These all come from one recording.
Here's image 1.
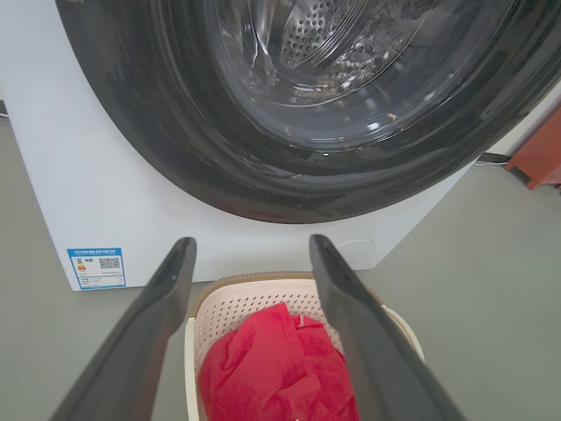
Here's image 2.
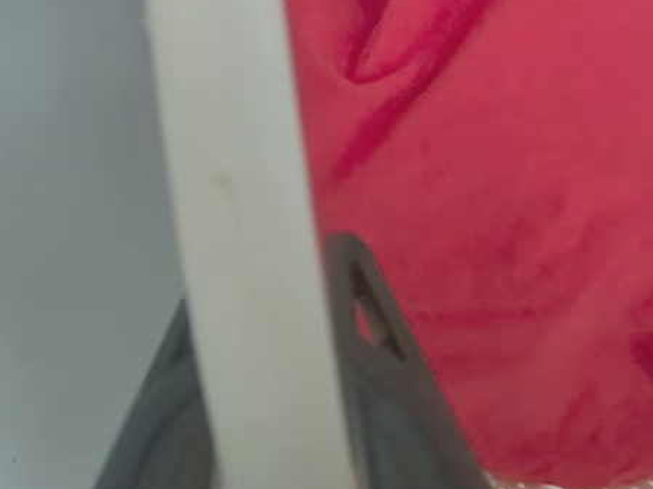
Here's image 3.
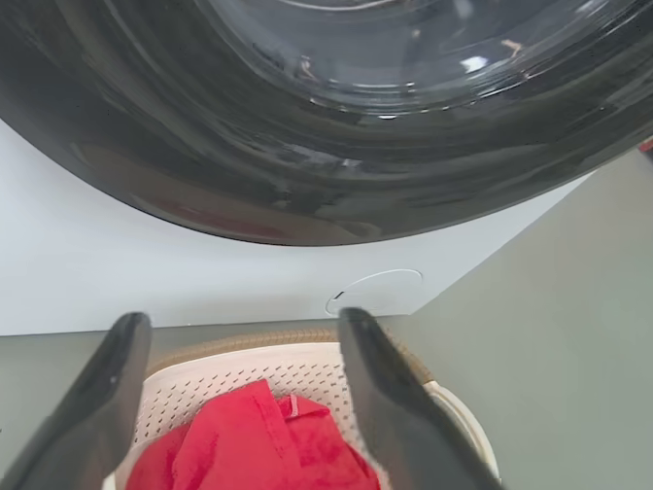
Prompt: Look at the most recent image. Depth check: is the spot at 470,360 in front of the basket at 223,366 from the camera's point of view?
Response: No.

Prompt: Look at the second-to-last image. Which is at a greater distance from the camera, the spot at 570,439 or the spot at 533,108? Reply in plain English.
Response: Between the spot at 570,439 and the spot at 533,108, the object deeper in the scene is the spot at 570,439.

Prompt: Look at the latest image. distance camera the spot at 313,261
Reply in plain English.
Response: The z-distance from the camera to the spot at 313,261 is 40.9 cm.

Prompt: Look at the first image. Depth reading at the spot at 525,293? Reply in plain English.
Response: The spot at 525,293 sits 70.2 cm from the camera.

